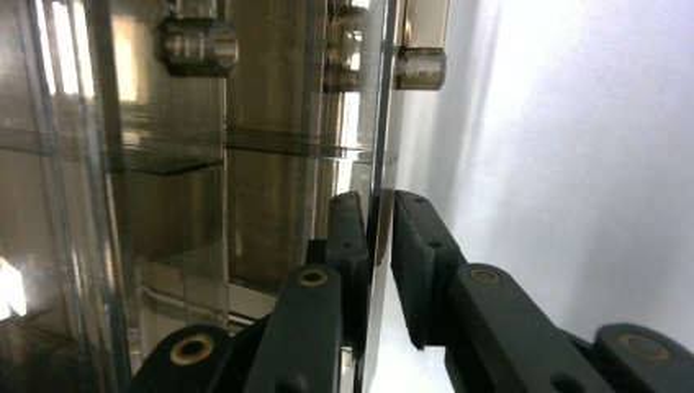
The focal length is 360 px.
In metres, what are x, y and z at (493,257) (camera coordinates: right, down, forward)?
(0.059, 0.025, 0.140)

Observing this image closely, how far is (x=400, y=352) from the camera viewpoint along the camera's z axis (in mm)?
162

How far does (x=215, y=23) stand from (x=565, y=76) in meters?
0.113

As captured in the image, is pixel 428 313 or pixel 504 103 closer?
pixel 428 313

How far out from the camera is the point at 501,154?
0.130 m

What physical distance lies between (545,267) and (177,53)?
0.138 meters

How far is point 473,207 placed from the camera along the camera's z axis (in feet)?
0.453

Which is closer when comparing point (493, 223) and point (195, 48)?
point (195, 48)

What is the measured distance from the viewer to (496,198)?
134 millimetres

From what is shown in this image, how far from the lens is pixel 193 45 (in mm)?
60

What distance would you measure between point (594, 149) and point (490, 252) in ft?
0.169

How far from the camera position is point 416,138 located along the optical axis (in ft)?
0.455

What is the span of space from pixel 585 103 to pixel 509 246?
5.6cm

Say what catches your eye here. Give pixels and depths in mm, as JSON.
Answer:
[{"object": "box", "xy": [164, 164], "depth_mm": 67}]

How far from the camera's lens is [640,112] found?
114 mm

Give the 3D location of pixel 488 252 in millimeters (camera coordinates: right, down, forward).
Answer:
(57, 23, 140)

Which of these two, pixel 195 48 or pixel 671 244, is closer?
pixel 195 48

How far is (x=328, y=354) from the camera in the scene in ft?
0.169
